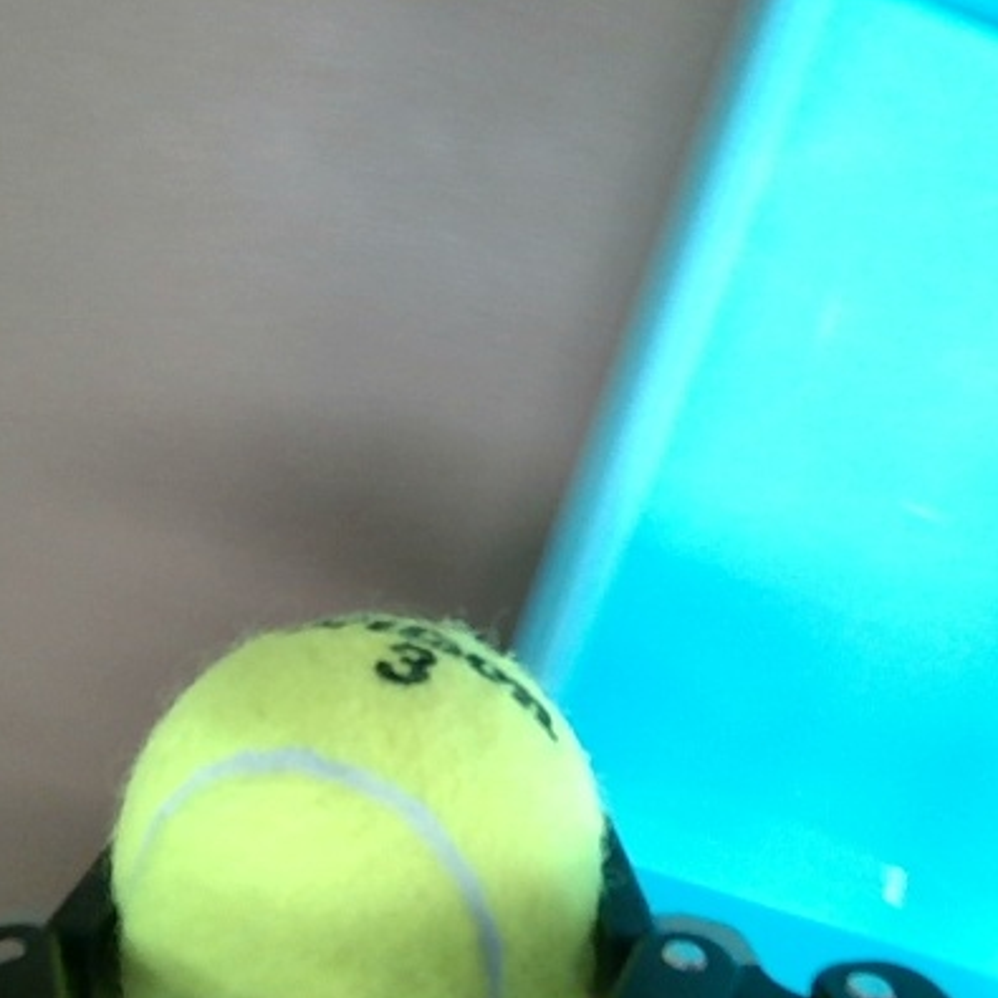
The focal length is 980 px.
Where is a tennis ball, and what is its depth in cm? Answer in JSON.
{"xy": [362, 840], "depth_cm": 11.3}
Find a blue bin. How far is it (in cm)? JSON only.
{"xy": [883, 625], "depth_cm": 32.8}
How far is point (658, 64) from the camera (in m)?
0.296
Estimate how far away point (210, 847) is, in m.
0.117
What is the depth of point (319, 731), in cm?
11.9
